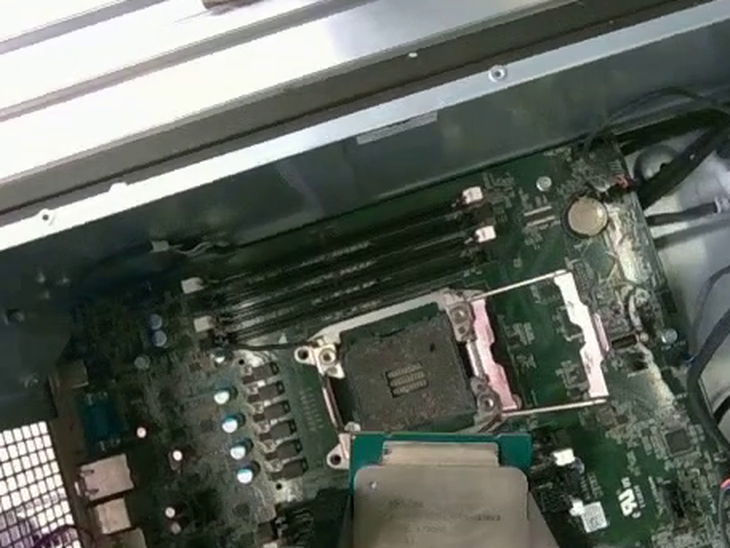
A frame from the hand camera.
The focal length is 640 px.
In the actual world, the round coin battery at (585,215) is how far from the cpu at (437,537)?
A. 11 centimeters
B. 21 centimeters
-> B
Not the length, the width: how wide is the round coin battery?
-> 2 centimeters.
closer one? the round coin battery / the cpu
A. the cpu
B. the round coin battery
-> A
